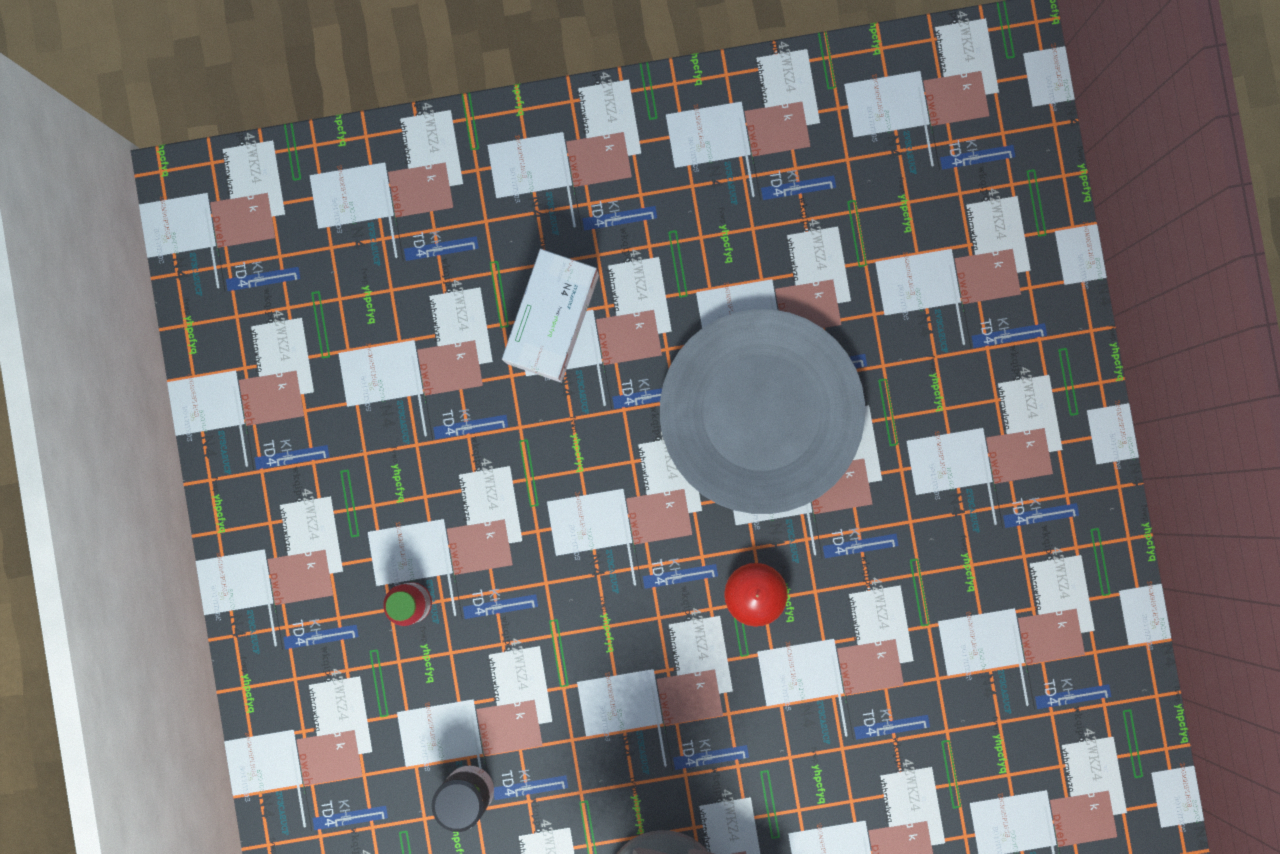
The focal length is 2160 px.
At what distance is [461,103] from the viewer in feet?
7.76

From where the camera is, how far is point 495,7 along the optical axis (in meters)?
3.11

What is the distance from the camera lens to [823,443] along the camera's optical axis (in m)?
2.33

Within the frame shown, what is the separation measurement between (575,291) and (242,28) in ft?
3.49

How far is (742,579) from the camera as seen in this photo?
2.28 metres

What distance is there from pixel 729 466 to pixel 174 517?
593 mm

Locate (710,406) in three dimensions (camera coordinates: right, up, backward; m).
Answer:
(0.076, 0.022, -2.342)

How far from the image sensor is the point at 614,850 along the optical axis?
232.7 cm

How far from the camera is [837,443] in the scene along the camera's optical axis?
2327mm

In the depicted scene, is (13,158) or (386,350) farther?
(386,350)

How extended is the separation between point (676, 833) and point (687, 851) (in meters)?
0.03

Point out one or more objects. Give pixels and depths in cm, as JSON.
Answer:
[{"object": "can", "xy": [462, 799], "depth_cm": 219.9}, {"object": "plate", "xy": [762, 411], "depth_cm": 234.0}]

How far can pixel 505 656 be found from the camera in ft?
7.67

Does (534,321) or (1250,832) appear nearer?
(1250,832)

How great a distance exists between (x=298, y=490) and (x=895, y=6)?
4.084 ft

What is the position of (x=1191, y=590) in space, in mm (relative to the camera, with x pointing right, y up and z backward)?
(560, -166, -2194)

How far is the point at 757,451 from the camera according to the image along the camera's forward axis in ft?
7.67

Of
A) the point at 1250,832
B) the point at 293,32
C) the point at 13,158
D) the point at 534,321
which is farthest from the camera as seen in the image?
the point at 293,32
